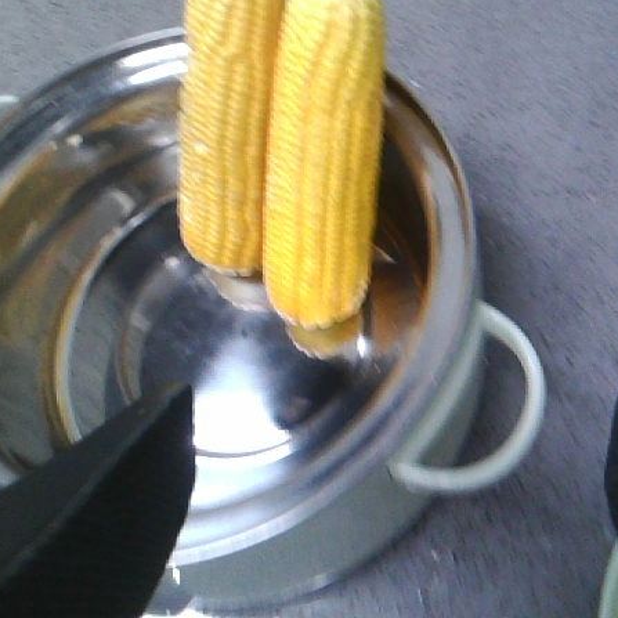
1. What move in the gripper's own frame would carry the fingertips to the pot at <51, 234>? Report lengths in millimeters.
164mm to the left, 31mm down, 207mm forward
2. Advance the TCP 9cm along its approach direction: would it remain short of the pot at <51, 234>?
Yes
